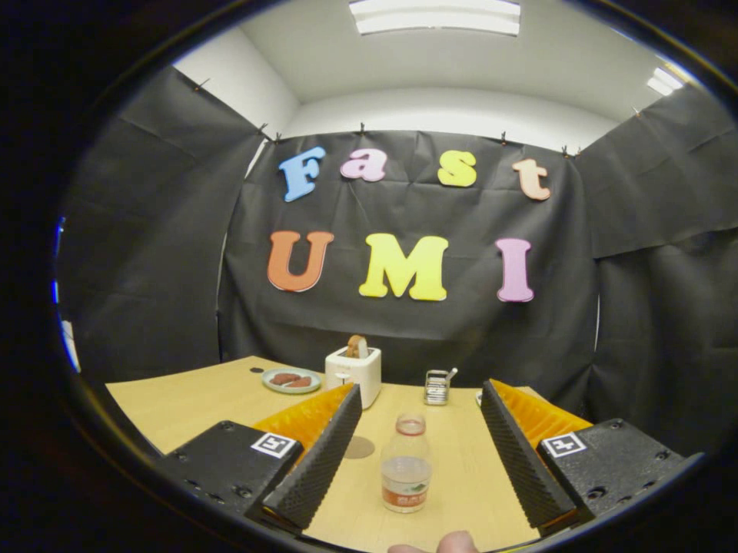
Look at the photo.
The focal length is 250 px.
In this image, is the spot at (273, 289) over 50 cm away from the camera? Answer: yes
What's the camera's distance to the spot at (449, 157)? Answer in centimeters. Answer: around 110.0 cm
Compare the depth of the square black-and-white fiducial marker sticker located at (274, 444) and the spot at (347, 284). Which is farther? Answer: the spot at (347, 284)
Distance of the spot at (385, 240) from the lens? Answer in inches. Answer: around 41.0 in
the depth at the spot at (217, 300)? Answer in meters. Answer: around 1.157 m
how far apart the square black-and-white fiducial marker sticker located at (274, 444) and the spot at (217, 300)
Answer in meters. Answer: around 1.339 m
